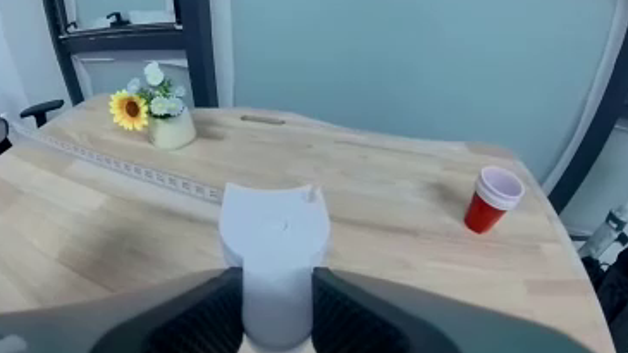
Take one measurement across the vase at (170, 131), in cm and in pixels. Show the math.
Physical span ≈ 9.6 cm
Endpoints: (151, 136), (193, 126)
Span in the image = √((193 - 151)² + (136 - 126)²) = 43 px
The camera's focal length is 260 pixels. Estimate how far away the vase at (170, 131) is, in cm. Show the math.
Distance from the camera = focal length × physical span / span in the image = 260 × 9.6 / 43 = 58.0 cm
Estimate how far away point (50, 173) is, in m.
0.480
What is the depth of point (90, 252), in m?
0.331
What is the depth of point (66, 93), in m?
1.206
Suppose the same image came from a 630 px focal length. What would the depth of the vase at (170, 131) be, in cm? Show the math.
Distance from the camera = focal length × physical span / span in the image = 630 × 9.6 / 43 = 140.7 cm
